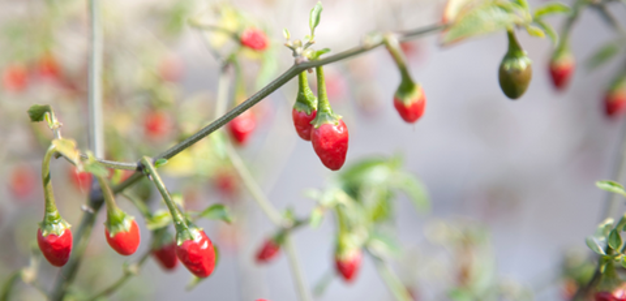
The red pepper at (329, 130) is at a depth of 15 centimetres.
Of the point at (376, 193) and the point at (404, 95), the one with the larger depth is the point at (376, 193).
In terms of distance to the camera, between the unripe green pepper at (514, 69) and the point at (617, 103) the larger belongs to the point at (617, 103).
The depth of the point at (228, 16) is 23 centimetres.
